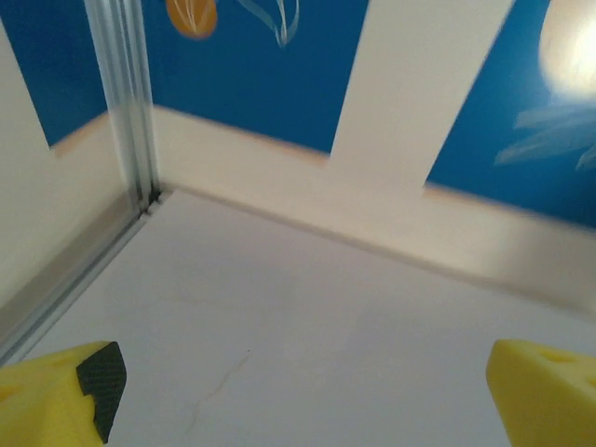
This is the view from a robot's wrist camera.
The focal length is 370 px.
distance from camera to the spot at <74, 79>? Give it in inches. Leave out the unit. 15.5
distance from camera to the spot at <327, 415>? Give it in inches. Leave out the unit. 14.3
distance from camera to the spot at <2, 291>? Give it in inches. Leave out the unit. 15.2
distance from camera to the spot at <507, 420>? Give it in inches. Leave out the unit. 3.4
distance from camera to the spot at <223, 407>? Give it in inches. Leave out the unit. 13.9
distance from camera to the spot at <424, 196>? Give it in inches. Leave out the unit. 18.4
